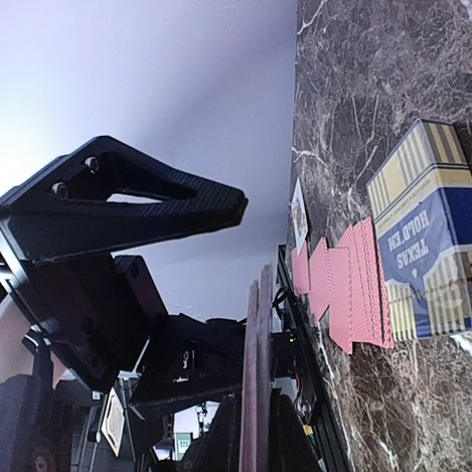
Tell me how to nudge the arm so it's aiming right at the blue-and-yellow card box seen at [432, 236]. -> Right by 0.072 meters / up by 0.031 meters.
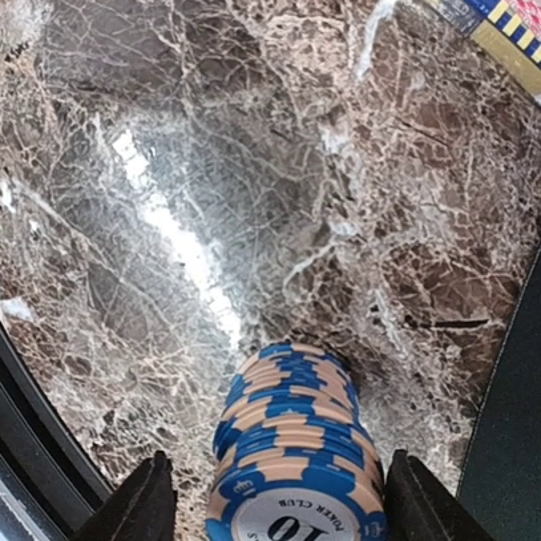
Tell me how to nudge the arm so it's aiming right at the marble seen at [206, 145]. -> Left by 0.022 meters / up by 0.058 meters.
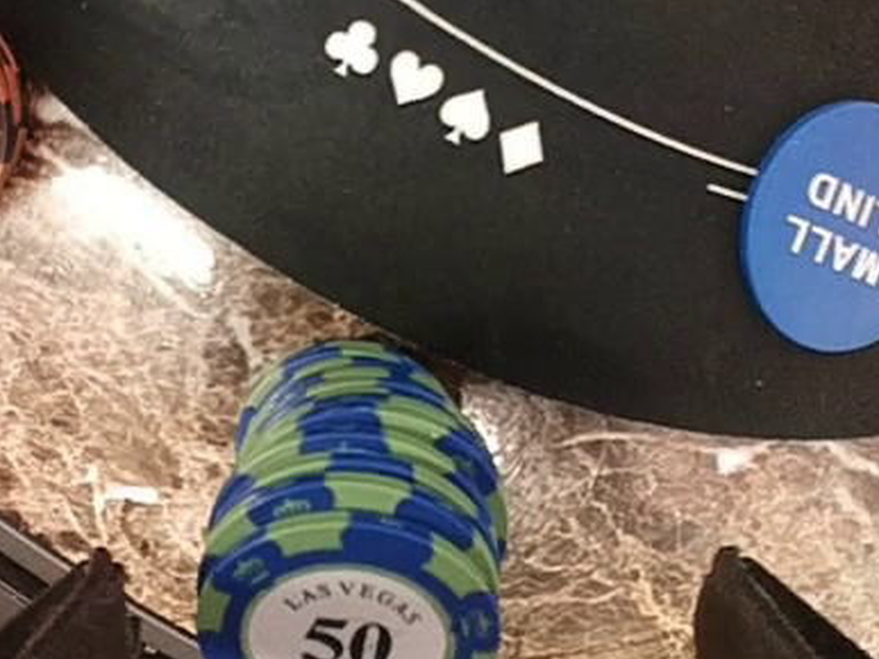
Tell me how to nudge the arm so it's aiming right at the blue marker disc seen at [850, 201]. -> Right by 0.081 meters / up by 0.034 meters.
